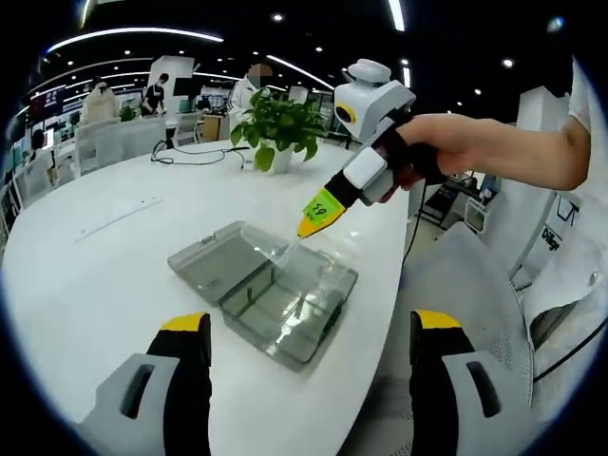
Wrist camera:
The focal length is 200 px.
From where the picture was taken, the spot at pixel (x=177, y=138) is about two hundred five centimetres away.
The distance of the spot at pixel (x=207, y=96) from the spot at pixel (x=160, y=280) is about five hundred fifty-five centimetres.
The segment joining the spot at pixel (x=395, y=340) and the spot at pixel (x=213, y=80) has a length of six hundred four centimetres.
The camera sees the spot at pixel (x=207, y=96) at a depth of three hundred eighty-seven centimetres.
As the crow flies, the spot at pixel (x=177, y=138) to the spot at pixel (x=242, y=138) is two hundred twenty-seven centimetres.
